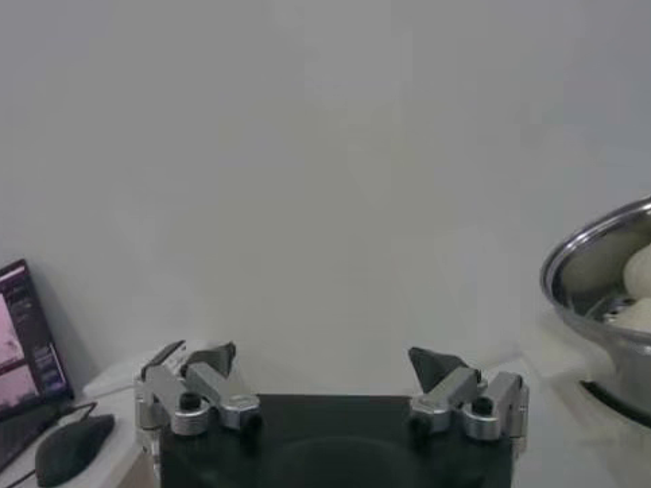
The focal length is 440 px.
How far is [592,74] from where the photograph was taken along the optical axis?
578 mm

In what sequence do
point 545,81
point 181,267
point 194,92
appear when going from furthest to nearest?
point 181,267
point 194,92
point 545,81

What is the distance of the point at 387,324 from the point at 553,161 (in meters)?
0.33

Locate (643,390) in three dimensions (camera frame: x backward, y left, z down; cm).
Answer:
(-28.7, -20.1, 9.3)

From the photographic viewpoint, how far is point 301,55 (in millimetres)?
615

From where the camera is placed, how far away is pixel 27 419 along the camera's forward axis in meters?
0.69

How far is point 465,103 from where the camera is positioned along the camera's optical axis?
0.60 meters

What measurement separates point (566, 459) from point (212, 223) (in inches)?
21.44

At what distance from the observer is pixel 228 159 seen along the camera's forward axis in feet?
2.16

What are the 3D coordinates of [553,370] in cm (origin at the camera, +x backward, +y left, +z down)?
(-31.8, -16.0, 8.9)

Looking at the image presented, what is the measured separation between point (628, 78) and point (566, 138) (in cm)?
9.7

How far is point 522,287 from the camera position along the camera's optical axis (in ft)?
2.13

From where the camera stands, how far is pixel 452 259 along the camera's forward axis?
0.65 meters

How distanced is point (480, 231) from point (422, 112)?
0.610 ft

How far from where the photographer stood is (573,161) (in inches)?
23.84

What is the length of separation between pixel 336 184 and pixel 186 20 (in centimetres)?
31.6

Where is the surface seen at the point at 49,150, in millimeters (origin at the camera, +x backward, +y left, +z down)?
(-688, 444, -150)

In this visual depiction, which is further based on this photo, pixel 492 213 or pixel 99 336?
pixel 99 336

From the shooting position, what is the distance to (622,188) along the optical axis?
60.6 centimetres

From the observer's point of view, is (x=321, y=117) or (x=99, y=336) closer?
(x=321, y=117)

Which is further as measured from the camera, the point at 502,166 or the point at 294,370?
the point at 294,370

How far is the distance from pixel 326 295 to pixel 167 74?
40.6cm

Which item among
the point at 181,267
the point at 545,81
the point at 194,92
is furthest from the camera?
the point at 181,267
